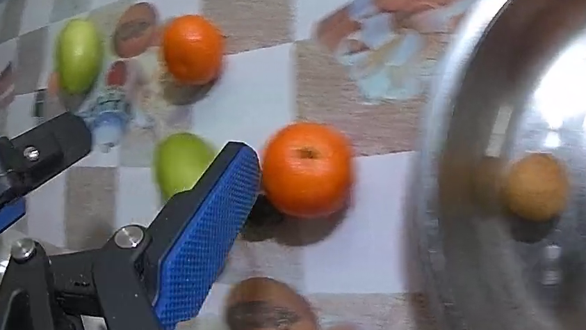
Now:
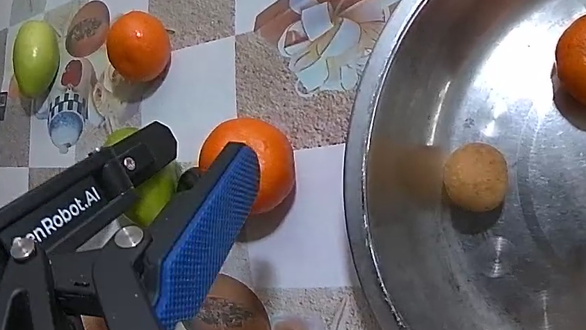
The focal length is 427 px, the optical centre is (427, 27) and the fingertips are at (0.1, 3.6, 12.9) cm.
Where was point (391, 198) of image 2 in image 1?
[455, 207]
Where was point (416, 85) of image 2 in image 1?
[479, 97]
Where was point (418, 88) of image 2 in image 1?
[481, 99]
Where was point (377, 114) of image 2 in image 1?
[444, 124]
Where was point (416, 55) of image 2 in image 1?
[480, 67]
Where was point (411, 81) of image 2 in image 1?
[475, 92]
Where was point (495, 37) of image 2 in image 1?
[555, 51]
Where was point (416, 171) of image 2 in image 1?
[479, 180]
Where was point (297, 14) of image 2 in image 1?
[358, 23]
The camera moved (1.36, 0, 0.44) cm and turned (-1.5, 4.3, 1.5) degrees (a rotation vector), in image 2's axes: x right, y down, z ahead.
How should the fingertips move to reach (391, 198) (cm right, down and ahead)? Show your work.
Same point in image 1: (455, 207)
Lens distortion: too large to triangulate
Depth: about 14.3 cm
Right of the camera: about -1.3 cm
Down from the camera: about 6.1 cm
Offset = (right, down, depth) - fingertips = (-1.3, 6.1, 14.3) - (0.1, 3.6, 12.9) = (-1.4, 2.5, 1.4) cm
Would closing now pinch that exact spot? no
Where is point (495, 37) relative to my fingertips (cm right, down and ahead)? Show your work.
Same point in image 1: (555, 51)
Lens distortion: too large to triangulate
Depth: about 18.0 cm
Right of the camera = (x - centre x) * depth / focal length = (495 - 427) * 18.0 / 427 = 2.9 cm
Down from the camera = (y - centre y) * depth / focal length = (37 - 27) * 18.0 / 427 = 0.4 cm
Offset = (right, down, depth) - fingertips = (2.9, 0.4, 18.0) - (0.1, 3.6, 12.9) = (2.8, -3.2, 5.1) cm
Would closing now pinch that exact spot? no
